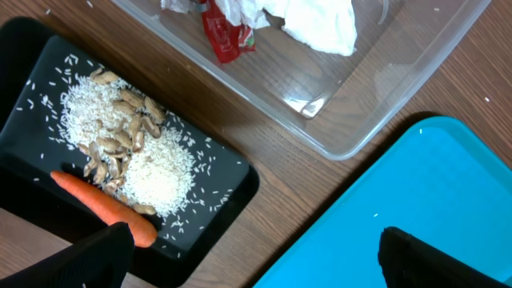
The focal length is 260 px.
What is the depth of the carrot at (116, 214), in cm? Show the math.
Actual span ≈ 13.3 cm
Endpoints: (58, 171), (154, 242)
Span in the image = √((154 - 58)² + (242 - 171)²) = 119 px
Distance from the camera = focal length · actual span / span in the image = 260 · 13.3 / 119 = 29.1 cm
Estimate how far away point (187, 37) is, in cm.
26.2
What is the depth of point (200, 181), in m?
0.306
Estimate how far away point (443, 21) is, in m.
0.272
